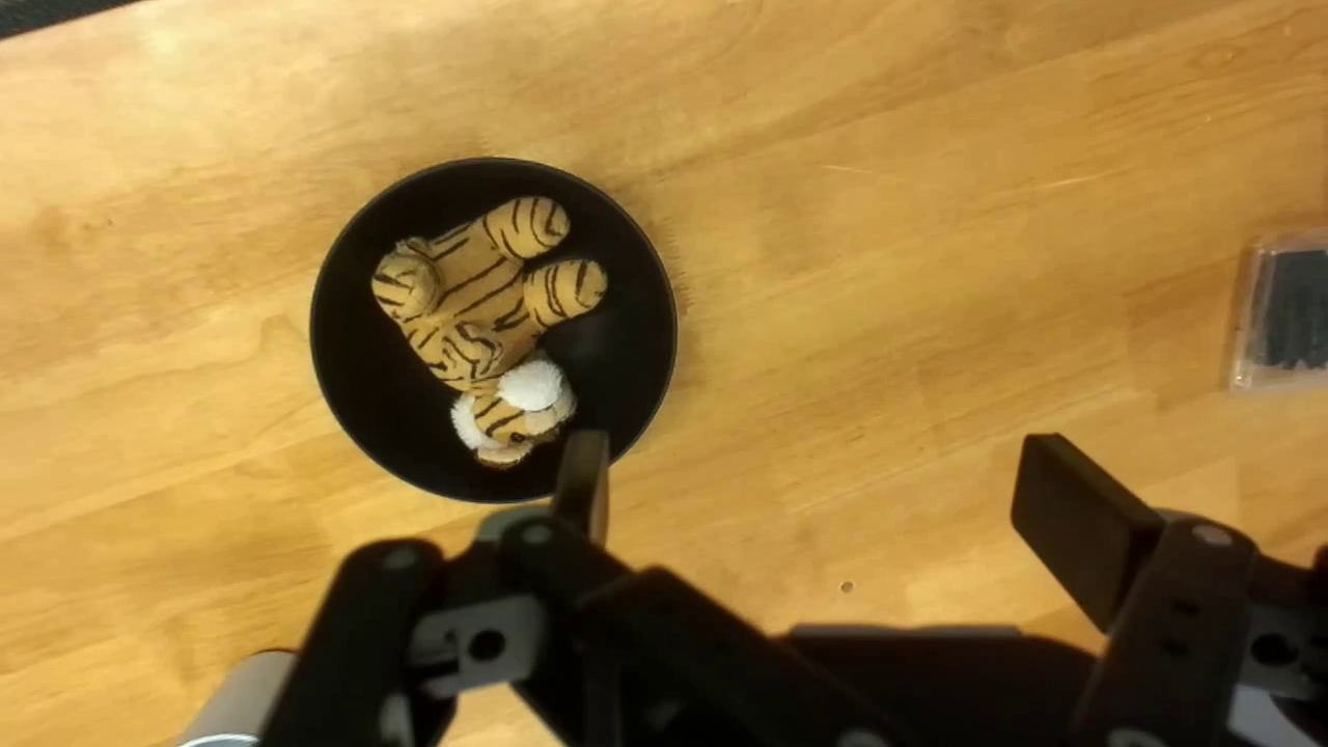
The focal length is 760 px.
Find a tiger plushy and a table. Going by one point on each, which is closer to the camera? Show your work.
Tiger plushy: pixel (473, 300), depth ≈ 37.5 cm
Table: pixel (881, 259), depth ≈ 45.4 cm
Depths: 37.5 < 45.4
Closer to the camera: tiger plushy
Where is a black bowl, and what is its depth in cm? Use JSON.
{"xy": [634, 354], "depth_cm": 41.1}
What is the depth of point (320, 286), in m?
0.343
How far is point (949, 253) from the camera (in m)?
0.458
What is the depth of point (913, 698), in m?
0.085
